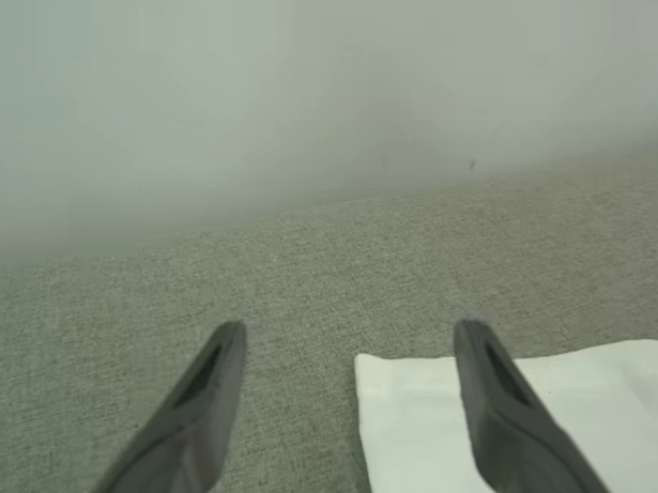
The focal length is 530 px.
Estimate the distance between the camera and the pale wall @ (193,75). Report lengths in cm.
31.7
More than 20 centimetres between the camera and the spot at pixel (402,433)? Write 1 for yes and 0 for no.
0
How far is the pale wall @ (193,75) from the spot at pixel (315,422)? Report lengths in cm.
24.3
Length of the straight line joining the spot at pixel (361,371) and the spot at pixel (595,434)? Report lengths in cm.
7.0
